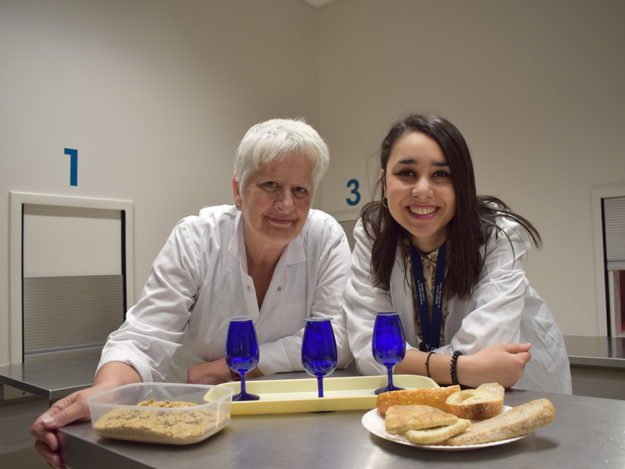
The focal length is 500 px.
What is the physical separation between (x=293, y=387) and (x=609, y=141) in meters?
2.65

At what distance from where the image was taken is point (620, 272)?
311 centimetres

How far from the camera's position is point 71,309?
106 inches

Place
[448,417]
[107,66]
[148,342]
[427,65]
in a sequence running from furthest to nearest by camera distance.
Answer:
1. [427,65]
2. [107,66]
3. [148,342]
4. [448,417]

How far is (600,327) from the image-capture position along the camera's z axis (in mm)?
2930

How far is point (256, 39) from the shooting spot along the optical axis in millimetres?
3855

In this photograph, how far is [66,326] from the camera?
268 cm

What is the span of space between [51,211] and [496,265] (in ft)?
7.35

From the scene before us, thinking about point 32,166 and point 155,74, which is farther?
point 155,74

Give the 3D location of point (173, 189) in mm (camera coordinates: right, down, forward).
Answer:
(-896, -290, 3232)

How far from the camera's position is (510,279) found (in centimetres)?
132

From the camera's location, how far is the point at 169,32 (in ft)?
10.7

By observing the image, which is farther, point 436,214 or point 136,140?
point 136,140

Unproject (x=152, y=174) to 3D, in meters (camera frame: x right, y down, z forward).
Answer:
(-0.99, -0.37, 3.11)

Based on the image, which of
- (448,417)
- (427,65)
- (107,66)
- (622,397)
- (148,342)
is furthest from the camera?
(427,65)

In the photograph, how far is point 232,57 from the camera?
3.69 metres

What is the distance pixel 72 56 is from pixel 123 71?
0.31 metres

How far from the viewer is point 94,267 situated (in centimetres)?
279

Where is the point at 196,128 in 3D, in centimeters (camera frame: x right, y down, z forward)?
(-79, -72, 341)

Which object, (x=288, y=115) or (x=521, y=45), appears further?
(x=288, y=115)

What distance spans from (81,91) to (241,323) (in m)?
2.25

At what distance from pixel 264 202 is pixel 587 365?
1872 mm

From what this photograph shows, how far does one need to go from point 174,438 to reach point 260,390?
0.38 metres
